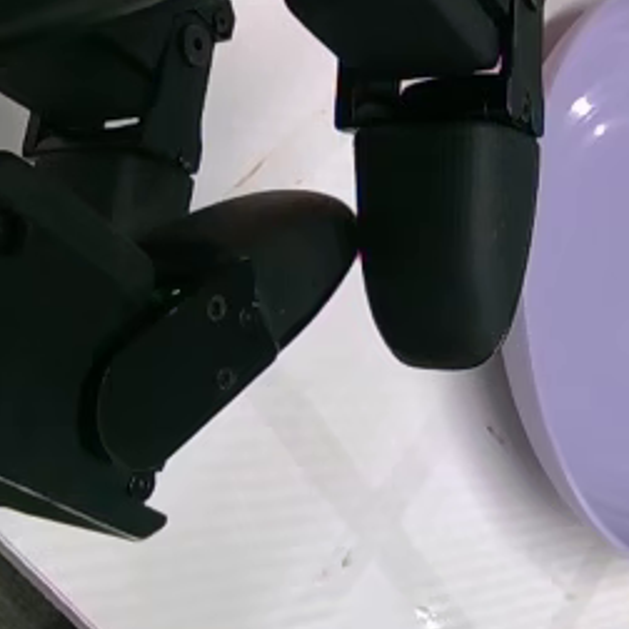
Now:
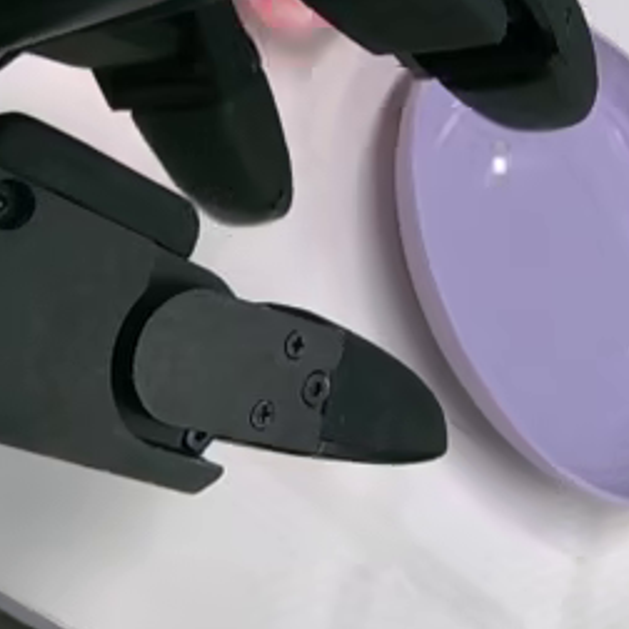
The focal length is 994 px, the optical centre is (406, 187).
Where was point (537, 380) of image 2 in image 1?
[586, 396]
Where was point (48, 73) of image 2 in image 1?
out of view
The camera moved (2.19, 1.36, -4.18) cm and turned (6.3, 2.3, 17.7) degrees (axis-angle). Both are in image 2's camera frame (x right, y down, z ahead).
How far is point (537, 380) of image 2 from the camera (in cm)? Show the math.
Match in image 1: (586, 396)
Lens distortion: small
Without the rotation = (586, 396) rotated by (-6.3, -2.3, -17.7) degrees = (623, 449)
Shift in x = 623 - 537 = 86 px
Pixels from centre = 623 - 406 = 217 px
Depth = (focal length × move right - pixels from centre × move ahead) / shift = (994 × 2.19 - 217 × (-4.18)) / 86 = (2176.86 - (-907.06)) / 86 = 3083.92 / 86 = 35.9 cm
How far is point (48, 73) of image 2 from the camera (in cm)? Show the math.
Match in image 1: out of view, so can't triangulate
Depth by eye ≈ 26.1 cm
